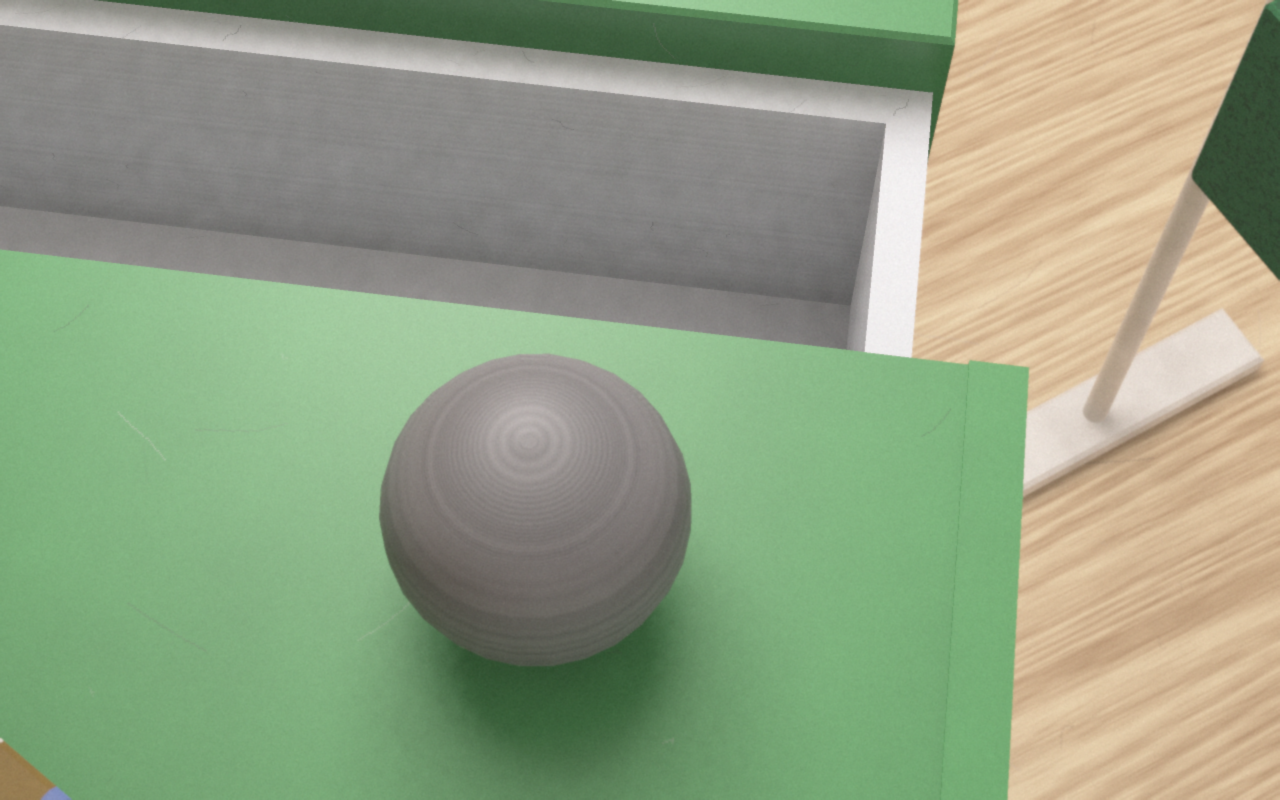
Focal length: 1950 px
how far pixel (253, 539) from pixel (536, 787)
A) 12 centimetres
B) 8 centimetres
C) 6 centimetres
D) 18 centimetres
C
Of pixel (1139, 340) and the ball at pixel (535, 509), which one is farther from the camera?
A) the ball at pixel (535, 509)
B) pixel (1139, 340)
B
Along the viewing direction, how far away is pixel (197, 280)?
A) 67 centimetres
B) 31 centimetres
B
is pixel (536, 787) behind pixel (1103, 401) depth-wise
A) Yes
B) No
B
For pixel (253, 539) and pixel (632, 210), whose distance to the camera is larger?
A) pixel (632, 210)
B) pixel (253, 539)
A
